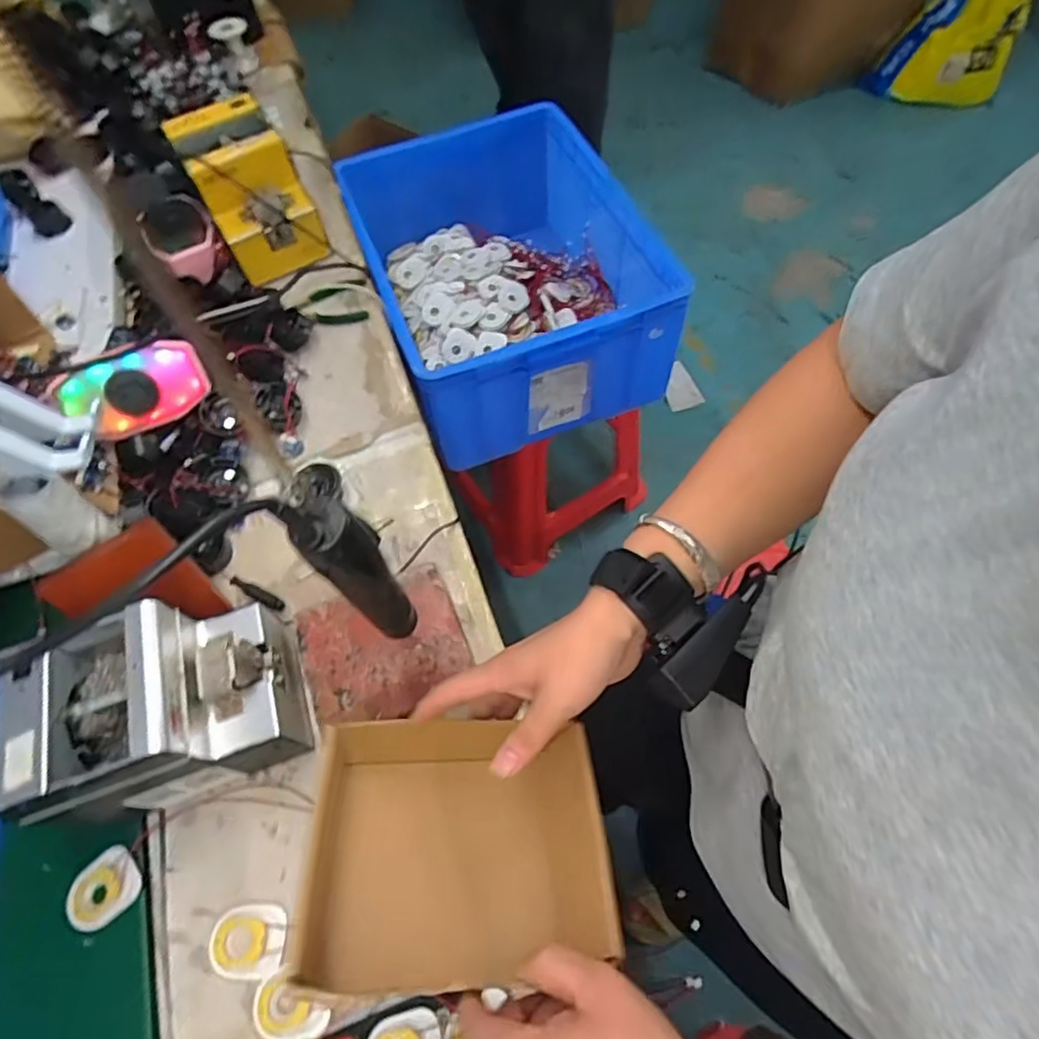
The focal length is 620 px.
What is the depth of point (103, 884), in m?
0.519
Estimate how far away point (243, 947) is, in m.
0.487
